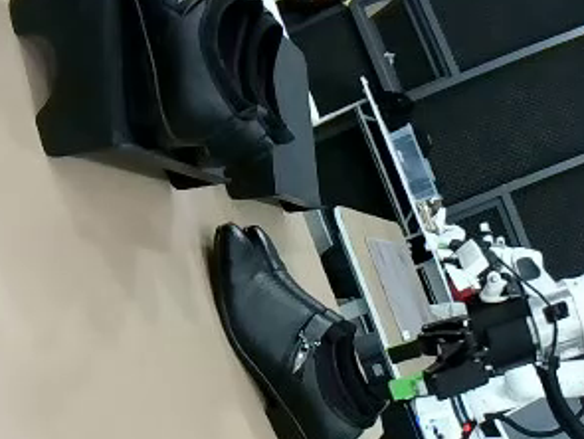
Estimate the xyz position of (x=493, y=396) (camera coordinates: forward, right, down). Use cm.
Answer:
(212.1, 62.6, 54.9)

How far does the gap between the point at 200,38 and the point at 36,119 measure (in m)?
0.148

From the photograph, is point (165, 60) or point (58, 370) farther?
point (165, 60)

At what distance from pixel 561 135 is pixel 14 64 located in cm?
472.1

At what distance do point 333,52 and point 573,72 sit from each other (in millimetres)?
1908

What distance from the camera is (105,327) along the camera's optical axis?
1.740 feet

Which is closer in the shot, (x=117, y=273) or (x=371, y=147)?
(x=117, y=273)

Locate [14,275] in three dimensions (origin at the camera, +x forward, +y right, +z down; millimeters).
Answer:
(454, -185, 34)

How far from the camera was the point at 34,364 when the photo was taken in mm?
435

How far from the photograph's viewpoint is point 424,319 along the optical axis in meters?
2.787

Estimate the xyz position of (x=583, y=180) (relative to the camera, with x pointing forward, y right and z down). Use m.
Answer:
(4.678, 1.998, -0.298)

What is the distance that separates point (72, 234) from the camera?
0.541 m

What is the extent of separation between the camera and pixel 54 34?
0.558m

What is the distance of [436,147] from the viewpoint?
202.85 inches

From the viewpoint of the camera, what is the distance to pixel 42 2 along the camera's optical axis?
1.841ft

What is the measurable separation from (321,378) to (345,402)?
0.121ft

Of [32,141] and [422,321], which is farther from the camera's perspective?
[422,321]

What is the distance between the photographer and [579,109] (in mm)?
4711

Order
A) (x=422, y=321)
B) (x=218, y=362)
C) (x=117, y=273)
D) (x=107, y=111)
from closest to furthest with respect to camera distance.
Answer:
1. (x=107, y=111)
2. (x=117, y=273)
3. (x=218, y=362)
4. (x=422, y=321)

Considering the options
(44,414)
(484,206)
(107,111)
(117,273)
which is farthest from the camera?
(484,206)

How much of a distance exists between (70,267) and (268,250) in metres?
0.346

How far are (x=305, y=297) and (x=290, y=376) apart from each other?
0.386 ft

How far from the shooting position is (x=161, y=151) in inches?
23.69
